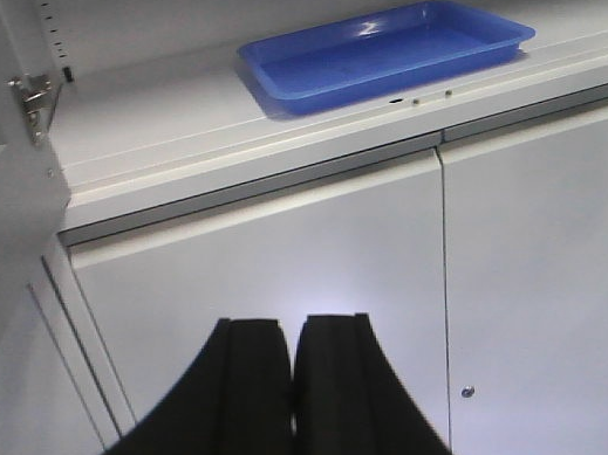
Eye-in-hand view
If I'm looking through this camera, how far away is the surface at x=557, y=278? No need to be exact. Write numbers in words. Thirty-one inches
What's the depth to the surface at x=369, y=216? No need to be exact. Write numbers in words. Twenty-six inches
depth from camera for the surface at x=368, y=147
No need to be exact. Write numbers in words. Twenty-four inches
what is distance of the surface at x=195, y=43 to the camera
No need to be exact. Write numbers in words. Thirty-seven inches
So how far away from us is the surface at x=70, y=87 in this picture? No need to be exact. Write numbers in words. Thirty-four inches
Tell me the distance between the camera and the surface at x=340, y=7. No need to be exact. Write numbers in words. Thirty-eight inches
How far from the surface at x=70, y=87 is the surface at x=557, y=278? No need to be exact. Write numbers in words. Thirty inches
